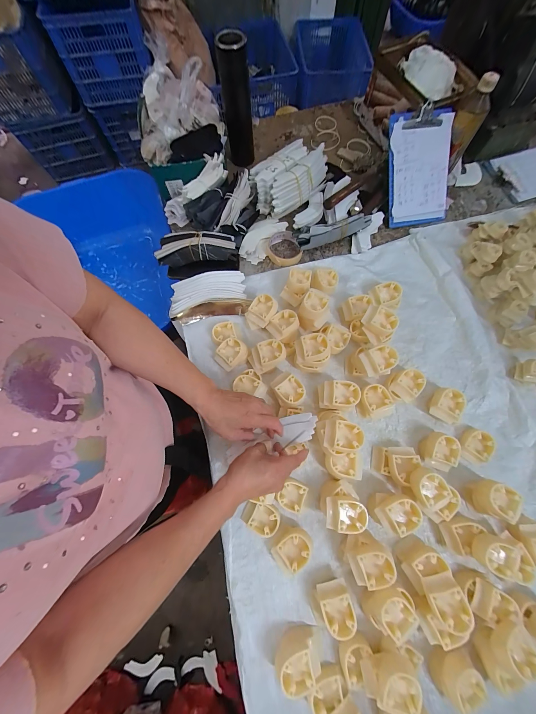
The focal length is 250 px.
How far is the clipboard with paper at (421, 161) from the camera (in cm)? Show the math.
Endpoints: (421, 110), (416, 225)
True size ≈ 27.2 cm
Size in the image = √((421 − 416)² + (225 − 110)²) = 115 px
Distance = focal length × true size / size in the image = 250 × 27.2 / 115 = 59.1 cm
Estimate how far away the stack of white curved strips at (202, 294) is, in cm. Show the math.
Endpoints: (171, 300), (244, 280)
True size ≈ 16.5 cm
Size in the image = √((244 − 171)² + (300 − 280)²) = 76 px
Distance = focal length × true size / size in the image = 250 × 16.5 / 76 = 54.3 cm
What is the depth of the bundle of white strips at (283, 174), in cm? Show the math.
Endpoints: (257, 201), (326, 157)
True size ≈ 20.5 cm
Size in the image = √((326 − 257)² + (201 − 157)²) = 82 px
Distance = focal length × true size / size in the image = 250 × 20.5 / 82 = 62.5 cm
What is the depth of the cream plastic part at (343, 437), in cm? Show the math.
Endpoints: (323, 436), (364, 436)
True size ≈ 6.6 cm
Size in the image = 364 − 323 = 41 px
Distance = focal length × true size / size in the image = 250 × 6.6 / 41 = 40.2 cm
